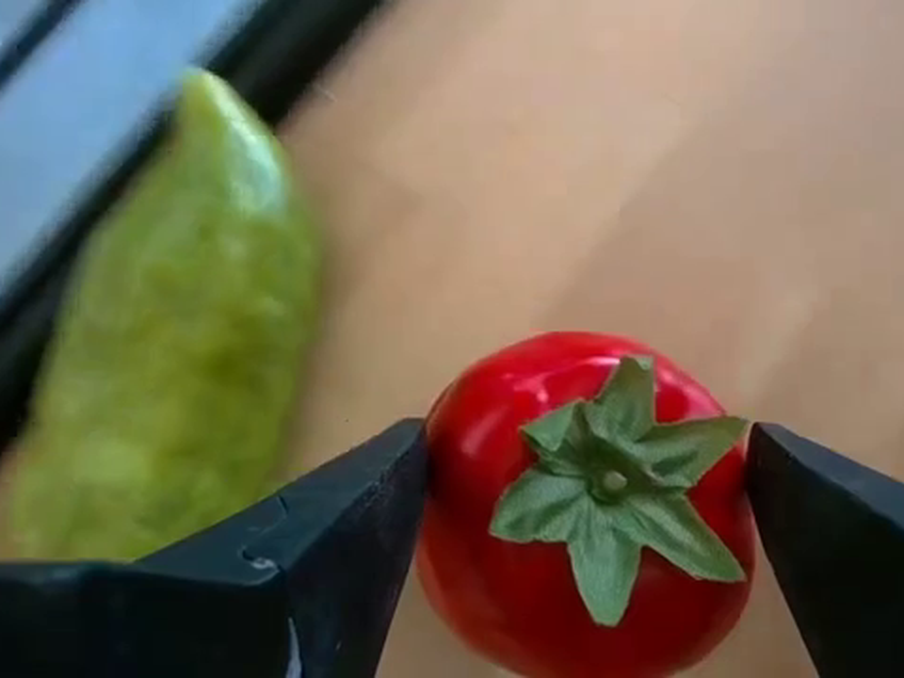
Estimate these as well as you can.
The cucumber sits five inches from the camera.
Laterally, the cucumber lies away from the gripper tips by four inches left.
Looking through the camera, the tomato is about four inches away.
